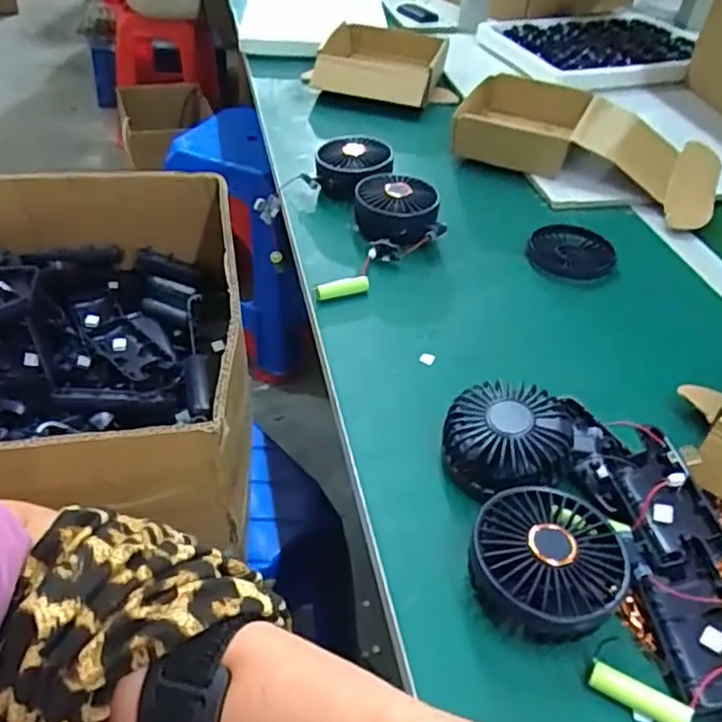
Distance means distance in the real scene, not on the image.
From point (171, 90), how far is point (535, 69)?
1370 mm

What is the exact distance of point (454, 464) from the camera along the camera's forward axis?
0.46 m

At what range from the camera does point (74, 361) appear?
57.0cm

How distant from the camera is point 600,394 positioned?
551 mm

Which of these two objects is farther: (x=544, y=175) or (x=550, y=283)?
(x=544, y=175)

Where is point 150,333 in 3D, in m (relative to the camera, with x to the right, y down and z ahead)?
(-0.194, -0.025, 0.598)

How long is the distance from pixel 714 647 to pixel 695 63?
908 millimetres

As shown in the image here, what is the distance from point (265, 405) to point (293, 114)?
2.287ft

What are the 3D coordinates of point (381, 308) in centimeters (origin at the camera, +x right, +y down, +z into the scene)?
(1.8, -4.8, 60.4)

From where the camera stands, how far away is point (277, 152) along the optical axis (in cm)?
82.7

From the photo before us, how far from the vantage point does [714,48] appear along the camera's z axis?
0.96m

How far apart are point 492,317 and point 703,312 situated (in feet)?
0.65

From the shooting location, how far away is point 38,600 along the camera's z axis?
0.25 m

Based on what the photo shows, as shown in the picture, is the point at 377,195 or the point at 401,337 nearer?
the point at 401,337

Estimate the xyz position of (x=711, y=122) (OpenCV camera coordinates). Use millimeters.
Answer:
(535, -364, 1030)

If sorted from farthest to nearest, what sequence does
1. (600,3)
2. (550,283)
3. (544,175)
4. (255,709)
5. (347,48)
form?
(600,3) → (347,48) → (544,175) → (550,283) → (255,709)

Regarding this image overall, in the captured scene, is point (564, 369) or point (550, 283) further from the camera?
point (550, 283)

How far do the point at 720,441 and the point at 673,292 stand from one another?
0.799ft

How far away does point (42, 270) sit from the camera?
558 millimetres

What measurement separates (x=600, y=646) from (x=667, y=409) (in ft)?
0.78

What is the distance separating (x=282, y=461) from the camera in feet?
2.47

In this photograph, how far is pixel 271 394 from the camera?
147.3 cm

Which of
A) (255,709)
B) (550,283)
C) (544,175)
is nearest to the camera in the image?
(255,709)
